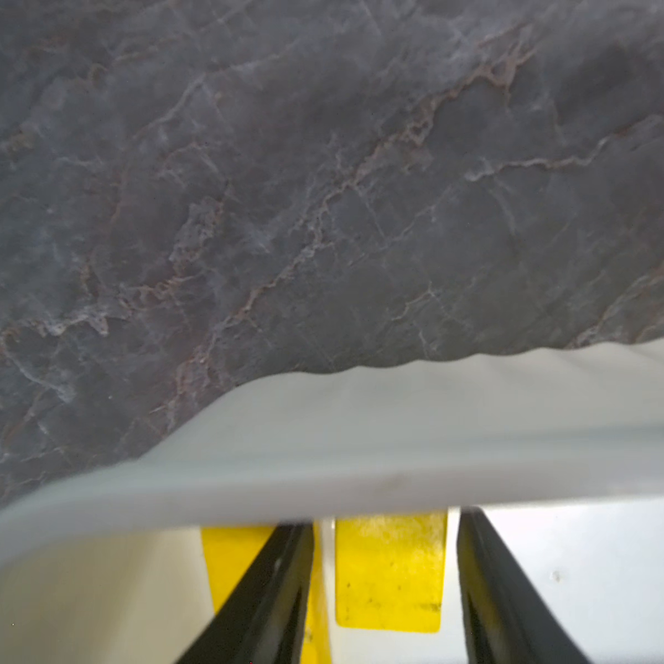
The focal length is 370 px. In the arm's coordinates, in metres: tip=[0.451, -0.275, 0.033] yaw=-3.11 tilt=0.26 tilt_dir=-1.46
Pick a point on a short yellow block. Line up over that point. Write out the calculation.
Short yellow block: at (389, 574)
Going straight down, the gripper lands at: (381, 486)
Error right in the picture ≈ 0.002 m
Error up in the picture ≈ -0.020 m
Picture right, in the arm's axes = (cos(yaw), sin(yaw)) = (cos(-3.11), sin(-3.11)) = (-1.000, -0.032)
Picture up, in the arm's axes = (-sin(yaw), cos(yaw)) = (0.032, -1.000)
Move = error right · picture right + error up · picture up = 0.002 · (-1.000, -0.032) + (-0.020) · (0.032, -1.000) = (-0.003, 0.020) m
Target = tip + move = (0.451, -0.275) + (-0.003, 0.020) = (0.448, -0.255) m
Length of the move = √((-0.003)² + 0.020²) = 0.02022 m
Lined up already (within 0.02 m)? 0.02022 ≥ 0.02, so no
